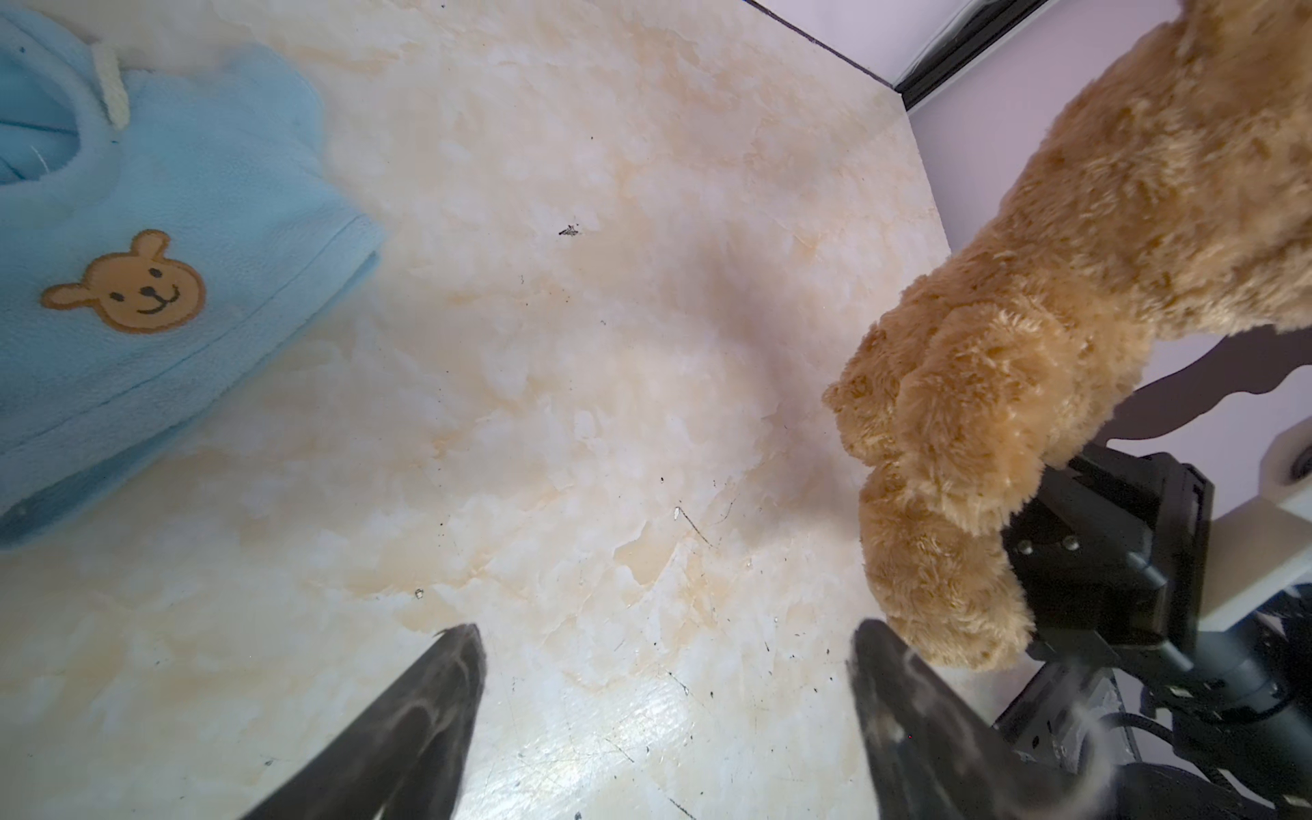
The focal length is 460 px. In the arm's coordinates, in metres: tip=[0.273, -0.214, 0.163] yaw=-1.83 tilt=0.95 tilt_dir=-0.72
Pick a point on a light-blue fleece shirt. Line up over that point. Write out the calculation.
Light-blue fleece shirt: pixel (184, 240)
Spot straight below the gripper: (486, 610)
Gap right in the picture ~ -0.134 m
Gap up in the picture ~ 0.130 m
Picture right, in the arm's axes = (cos(yaw), sin(yaw)) = (cos(-1.83), sin(-1.83)) = (-0.256, -0.967)
Picture up, in the arm's axes = (-sin(yaw), cos(yaw)) = (0.967, -0.256)
Move = gap right * picture right + gap up * picture up = -0.134 * (-0.256, -0.967) + 0.130 * (0.967, -0.256) = (0.160, 0.096) m
Target = tip + move = (0.273, -0.214) + (0.160, 0.096) = (0.433, -0.118) m
Distance to move = sqrt(0.160**2 + 0.096**2) = 0.187 m
Already lined up (within 0.02 m)? 0.187 >= 0.02, so no
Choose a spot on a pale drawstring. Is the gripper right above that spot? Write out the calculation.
Pale drawstring: pixel (120, 95)
Spot straight below the gripper: (486, 610)
Gap right in the picture ~ -0.156 m
Gap up in the picture ~ 0.167 m
Picture right, in the arm's axes = (cos(yaw), sin(yaw)) = (cos(-1.83), sin(-1.83)) = (-0.256, -0.967)
Picture up, in the arm's axes = (-sin(yaw), cos(yaw)) = (0.967, -0.256)
Move = gap right * picture right + gap up * picture up = -0.156 * (-0.256, -0.967) + 0.167 * (0.967, -0.256) = (0.201, 0.108) m
Target = tip + move = (0.273, -0.214) + (0.201, 0.108) = (0.474, -0.106) m
Distance to move = sqrt(0.201**2 + 0.108**2) = 0.228 m
Lined up (within 0.02 m)? 0.228 >= 0.02, so no
